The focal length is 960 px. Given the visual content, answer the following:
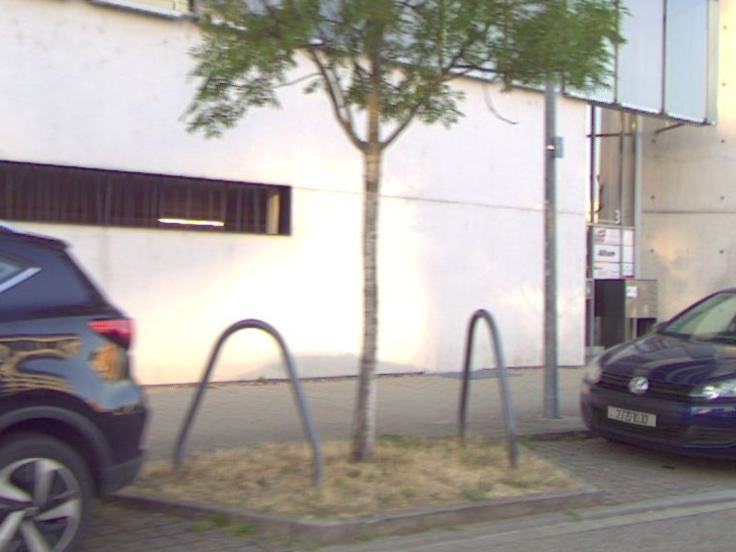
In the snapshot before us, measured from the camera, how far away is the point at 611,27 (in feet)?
23.1

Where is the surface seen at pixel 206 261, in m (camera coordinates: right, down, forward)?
(-1.89, -0.15, 11.06)

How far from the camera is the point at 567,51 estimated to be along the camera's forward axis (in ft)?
18.4

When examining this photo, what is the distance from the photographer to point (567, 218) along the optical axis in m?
15.9

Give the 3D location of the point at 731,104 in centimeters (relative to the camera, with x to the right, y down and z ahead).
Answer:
(671, -313, 1988)

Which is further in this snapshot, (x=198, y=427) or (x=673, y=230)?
(x=673, y=230)

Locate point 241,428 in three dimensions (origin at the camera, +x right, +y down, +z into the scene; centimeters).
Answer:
(-102, 117, 762)

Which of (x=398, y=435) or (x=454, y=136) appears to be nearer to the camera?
(x=398, y=435)

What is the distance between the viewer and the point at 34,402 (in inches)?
161

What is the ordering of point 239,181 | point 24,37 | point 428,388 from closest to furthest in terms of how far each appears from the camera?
point 24,37
point 428,388
point 239,181

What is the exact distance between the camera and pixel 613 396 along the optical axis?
27.0 ft

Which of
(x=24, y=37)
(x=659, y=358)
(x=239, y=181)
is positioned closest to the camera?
(x=659, y=358)

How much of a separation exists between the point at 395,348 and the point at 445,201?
2175 millimetres

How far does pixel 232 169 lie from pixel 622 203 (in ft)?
34.7

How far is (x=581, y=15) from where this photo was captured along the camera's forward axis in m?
6.07

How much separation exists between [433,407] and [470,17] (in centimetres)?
454

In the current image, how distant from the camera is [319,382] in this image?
10981 millimetres

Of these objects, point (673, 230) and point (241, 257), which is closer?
point (241, 257)

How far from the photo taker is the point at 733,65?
19.9 metres

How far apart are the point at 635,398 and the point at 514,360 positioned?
6395 millimetres

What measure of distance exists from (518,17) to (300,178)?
6349mm

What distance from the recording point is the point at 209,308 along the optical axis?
36.5ft

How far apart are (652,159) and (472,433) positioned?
42.2 ft
